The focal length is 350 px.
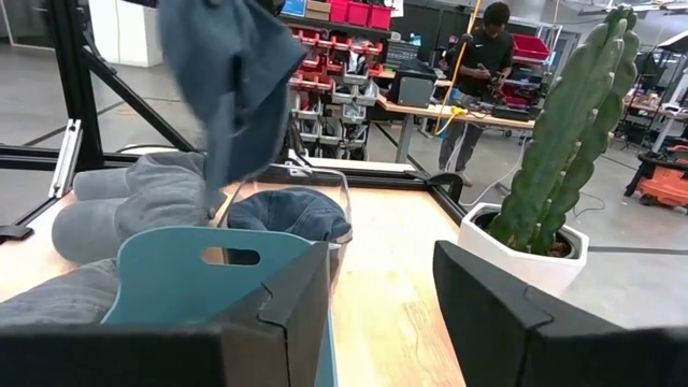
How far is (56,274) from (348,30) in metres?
2.10

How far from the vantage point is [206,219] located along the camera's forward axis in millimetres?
510

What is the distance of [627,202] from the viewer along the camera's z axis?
3.54 meters

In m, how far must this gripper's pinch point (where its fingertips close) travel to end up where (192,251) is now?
0.28

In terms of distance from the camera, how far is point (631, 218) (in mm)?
3174

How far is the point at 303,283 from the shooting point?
7.4 centimetres

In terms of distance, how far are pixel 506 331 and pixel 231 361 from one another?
0.165ft

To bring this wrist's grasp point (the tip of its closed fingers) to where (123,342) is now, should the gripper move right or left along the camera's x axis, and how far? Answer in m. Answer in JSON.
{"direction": "left", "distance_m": 0.033}

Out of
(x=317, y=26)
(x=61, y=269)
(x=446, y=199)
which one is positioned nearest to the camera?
(x=61, y=269)

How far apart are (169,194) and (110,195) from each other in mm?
175

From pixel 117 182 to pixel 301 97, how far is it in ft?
6.13

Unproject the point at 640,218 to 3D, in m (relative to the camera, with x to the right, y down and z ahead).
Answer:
(2.747, 0.224, 3.199)

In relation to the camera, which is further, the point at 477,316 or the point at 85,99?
the point at 85,99

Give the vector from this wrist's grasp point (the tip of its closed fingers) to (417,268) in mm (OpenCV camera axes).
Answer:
(104, 98, 442)

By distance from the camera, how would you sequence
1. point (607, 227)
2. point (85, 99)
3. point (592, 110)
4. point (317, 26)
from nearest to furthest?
point (592, 110), point (85, 99), point (317, 26), point (607, 227)

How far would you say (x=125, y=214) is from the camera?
1.486 ft

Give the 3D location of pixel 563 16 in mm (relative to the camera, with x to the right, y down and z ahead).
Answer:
(3134, -2557, 4927)

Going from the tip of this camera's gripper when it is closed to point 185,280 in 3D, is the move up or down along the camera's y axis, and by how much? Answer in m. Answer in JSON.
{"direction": "down", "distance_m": 0.066}

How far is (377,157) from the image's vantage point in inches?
133.41

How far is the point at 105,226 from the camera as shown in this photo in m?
0.46

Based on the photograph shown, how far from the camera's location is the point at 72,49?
0.59m

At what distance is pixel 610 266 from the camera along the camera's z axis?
94.41 inches

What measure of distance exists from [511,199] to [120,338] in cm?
42.2

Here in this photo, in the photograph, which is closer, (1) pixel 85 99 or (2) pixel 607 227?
(1) pixel 85 99

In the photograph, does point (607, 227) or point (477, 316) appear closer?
point (477, 316)

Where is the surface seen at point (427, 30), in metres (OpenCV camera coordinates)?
(1.148, -2.304, 4.846)

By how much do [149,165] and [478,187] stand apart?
3028mm
